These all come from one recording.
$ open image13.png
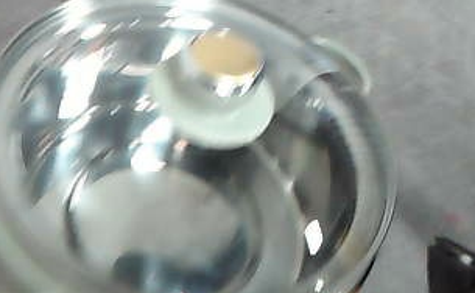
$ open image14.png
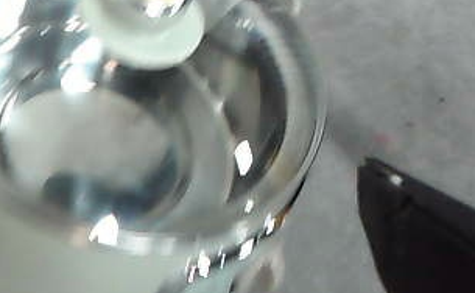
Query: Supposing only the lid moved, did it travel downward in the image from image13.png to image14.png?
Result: no
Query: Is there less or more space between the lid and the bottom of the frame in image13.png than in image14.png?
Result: less
